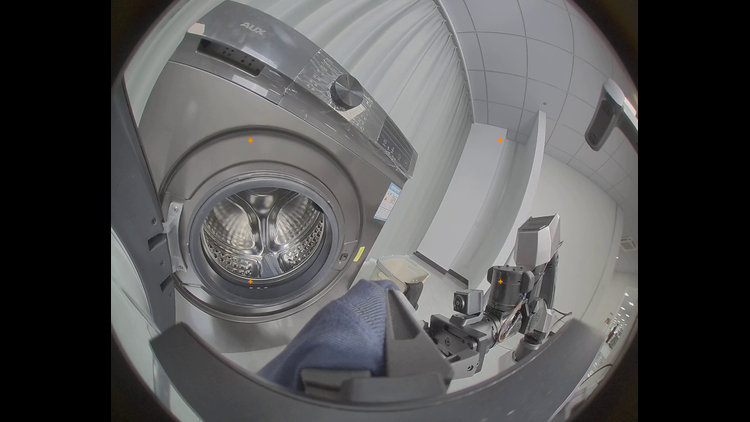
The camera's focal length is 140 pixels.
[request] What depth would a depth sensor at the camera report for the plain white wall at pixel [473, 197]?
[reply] 222 centimetres.
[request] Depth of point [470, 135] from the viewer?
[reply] 237 centimetres.
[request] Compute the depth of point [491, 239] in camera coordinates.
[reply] 204 centimetres.
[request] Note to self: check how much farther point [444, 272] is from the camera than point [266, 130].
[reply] 212 centimetres.
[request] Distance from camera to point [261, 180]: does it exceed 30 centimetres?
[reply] No.
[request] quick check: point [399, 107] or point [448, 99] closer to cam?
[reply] Point [399, 107].
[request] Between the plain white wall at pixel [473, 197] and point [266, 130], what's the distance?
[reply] 282 centimetres.
